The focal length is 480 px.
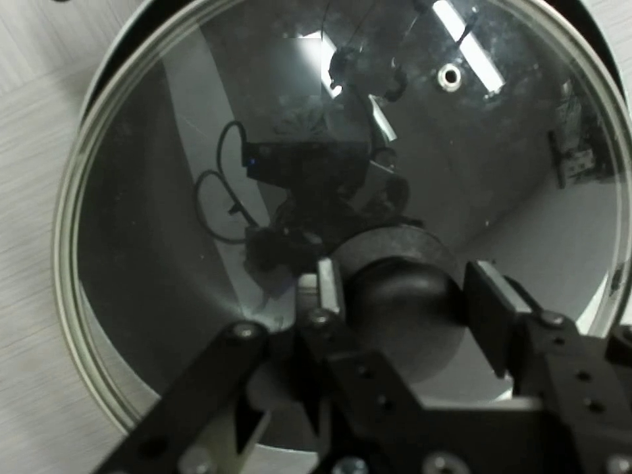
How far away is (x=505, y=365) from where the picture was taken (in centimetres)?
13.8

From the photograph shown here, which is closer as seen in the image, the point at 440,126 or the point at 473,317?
the point at 473,317

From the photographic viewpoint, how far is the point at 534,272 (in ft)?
0.73

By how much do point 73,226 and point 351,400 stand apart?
156 mm

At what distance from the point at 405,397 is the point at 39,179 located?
263 millimetres

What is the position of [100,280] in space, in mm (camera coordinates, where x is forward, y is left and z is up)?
(208, 93, -19)

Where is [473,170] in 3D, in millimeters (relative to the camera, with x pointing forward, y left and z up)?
(215, -70, 29)

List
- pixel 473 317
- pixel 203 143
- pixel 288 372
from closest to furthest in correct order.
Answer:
pixel 288 372
pixel 473 317
pixel 203 143

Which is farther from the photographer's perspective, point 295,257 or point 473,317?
point 295,257

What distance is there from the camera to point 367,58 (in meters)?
0.20

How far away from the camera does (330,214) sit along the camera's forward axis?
0.21 metres

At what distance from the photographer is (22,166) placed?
0.27m

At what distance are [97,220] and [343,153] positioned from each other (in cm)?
10.8

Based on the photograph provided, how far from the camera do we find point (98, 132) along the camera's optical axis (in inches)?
7.59

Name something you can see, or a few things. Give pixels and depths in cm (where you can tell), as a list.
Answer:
- pot [594,33]
- lid [516,158]: 21.4 cm

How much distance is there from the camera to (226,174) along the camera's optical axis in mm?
209

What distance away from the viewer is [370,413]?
0.09 meters

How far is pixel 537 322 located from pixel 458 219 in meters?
0.10
